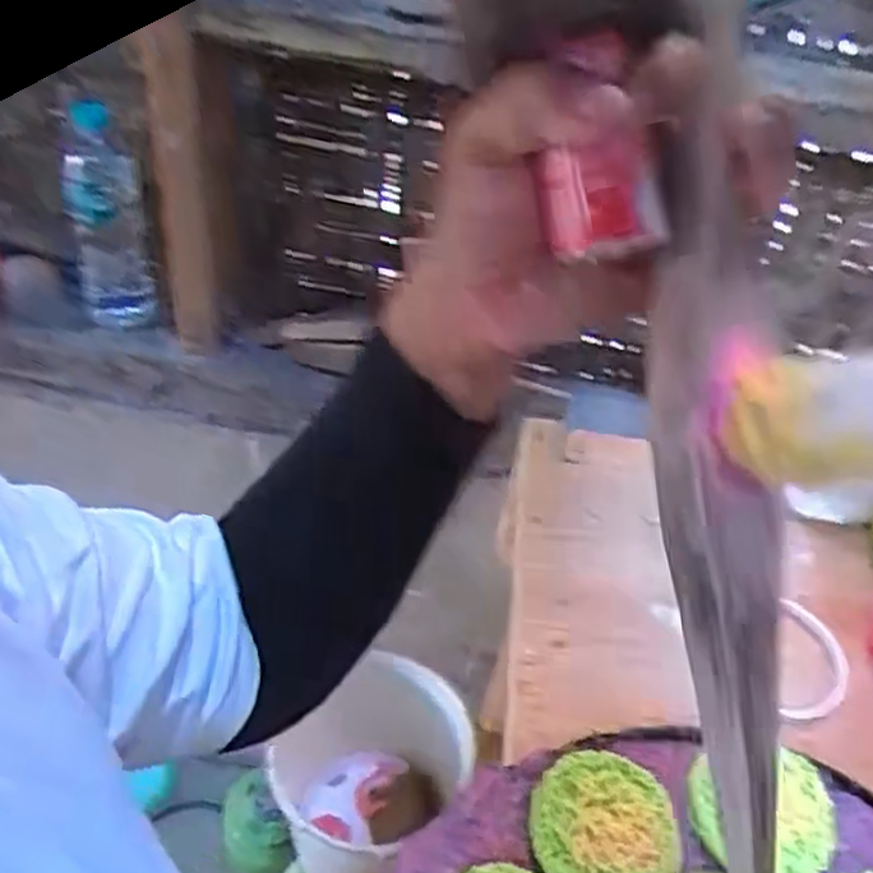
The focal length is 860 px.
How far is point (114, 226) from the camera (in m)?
0.877
